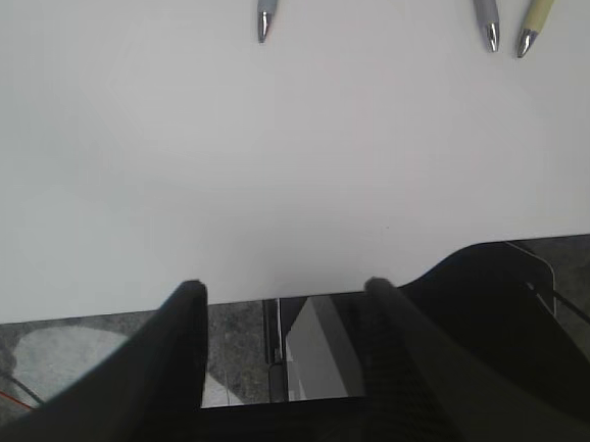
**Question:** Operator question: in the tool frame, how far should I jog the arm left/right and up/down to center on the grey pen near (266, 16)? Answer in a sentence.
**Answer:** The sideways and vertical offset from the gripper's axis to the grey pen near (266, 16) is 0.9 centimeters to the left and 5.8 centimeters up.

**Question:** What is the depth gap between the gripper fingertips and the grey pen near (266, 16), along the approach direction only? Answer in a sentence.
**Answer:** The remaining forward travel before the fingers are even with the grey pen near (266, 16) is 21.3 centimeters.

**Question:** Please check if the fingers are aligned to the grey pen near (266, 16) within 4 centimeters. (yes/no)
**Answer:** no

